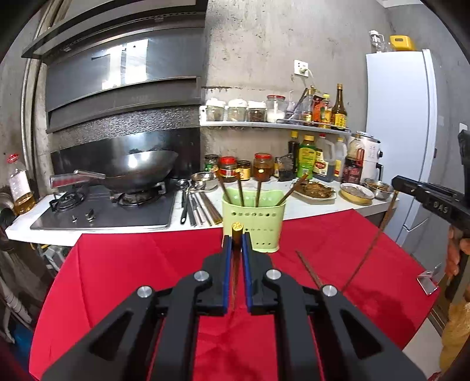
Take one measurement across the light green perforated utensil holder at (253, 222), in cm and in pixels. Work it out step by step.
Physical size ≈ 13.3 cm
Edges: (222, 219), (282, 221)
Size in pixels = √((282 − 222)² + (221 − 219)²) = 60 px
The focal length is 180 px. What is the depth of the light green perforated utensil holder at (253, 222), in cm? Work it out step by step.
Distance = focal length × physical size ÷ size in pixels = 180 × 13.3 ÷ 60 = 39.9 cm
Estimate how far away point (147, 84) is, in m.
0.623
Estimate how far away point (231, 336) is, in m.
0.232
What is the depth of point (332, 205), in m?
0.663
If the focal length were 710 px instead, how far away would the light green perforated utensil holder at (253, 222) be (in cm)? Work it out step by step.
Distance = focal length × physical size ÷ size in pixels = 710 × 13.3 ÷ 60 = 157.4 cm
